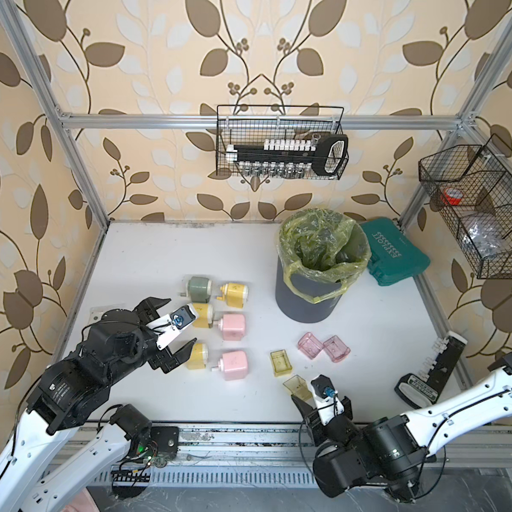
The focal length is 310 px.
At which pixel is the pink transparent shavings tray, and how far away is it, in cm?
(308, 343), 91.4 cm
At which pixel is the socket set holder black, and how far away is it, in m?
(324, 155), 0.848 m
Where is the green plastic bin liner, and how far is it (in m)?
(321, 251), 0.905 m
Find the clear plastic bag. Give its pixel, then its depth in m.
(483, 233), 0.737 m
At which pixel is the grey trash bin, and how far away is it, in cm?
(301, 309), 98.1 cm
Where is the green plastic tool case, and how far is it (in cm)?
(396, 257), 105.6 cm
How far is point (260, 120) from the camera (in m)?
0.915
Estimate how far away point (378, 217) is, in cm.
123.1
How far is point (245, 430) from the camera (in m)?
0.784
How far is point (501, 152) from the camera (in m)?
0.809
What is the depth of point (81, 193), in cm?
112.0
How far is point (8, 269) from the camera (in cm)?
75.6
